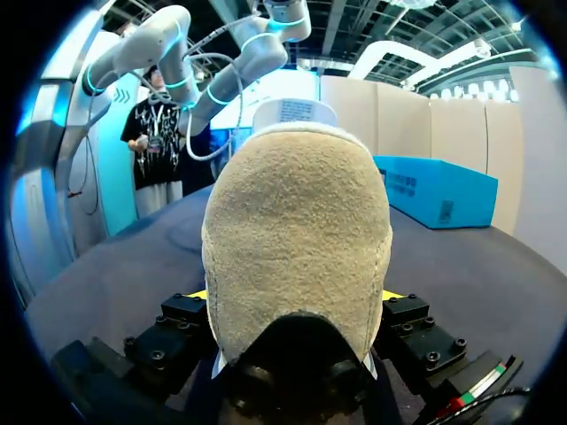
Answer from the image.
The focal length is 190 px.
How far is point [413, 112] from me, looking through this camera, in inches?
65.1 in

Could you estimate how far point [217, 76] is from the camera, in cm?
36.7 cm

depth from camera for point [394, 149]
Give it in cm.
182.0 cm

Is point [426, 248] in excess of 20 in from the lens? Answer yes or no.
No

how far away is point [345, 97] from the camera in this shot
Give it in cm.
167.6 cm

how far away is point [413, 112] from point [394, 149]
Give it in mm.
577 mm

